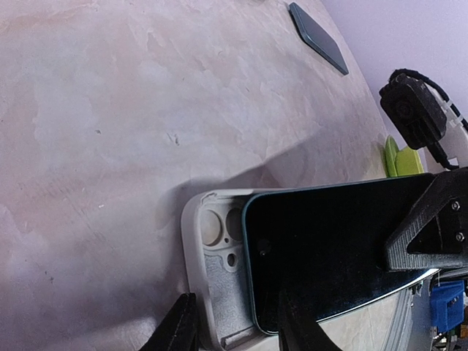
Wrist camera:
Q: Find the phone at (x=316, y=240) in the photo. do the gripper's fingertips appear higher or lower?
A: In the photo, the gripper's fingertips appear lower than the phone at (x=316, y=240).
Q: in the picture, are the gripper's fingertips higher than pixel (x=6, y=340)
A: Yep.
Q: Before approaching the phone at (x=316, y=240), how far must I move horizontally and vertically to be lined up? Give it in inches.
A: Needs 1.5 inches right and 0.3 inches up to point at the phone at (x=316, y=240).
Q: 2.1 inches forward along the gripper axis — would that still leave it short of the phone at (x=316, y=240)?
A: Nope
